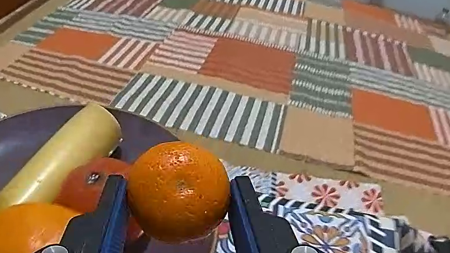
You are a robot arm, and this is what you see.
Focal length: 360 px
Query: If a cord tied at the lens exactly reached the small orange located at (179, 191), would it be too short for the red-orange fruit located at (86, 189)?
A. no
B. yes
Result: B
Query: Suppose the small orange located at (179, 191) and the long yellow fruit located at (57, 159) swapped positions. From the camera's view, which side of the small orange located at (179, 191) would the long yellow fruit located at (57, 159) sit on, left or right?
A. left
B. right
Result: B
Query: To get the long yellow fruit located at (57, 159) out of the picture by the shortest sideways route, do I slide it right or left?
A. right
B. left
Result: B
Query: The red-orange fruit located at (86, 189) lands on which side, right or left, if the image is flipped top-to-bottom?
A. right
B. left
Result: B
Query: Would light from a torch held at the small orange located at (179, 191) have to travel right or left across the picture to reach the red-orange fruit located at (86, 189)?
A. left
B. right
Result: A
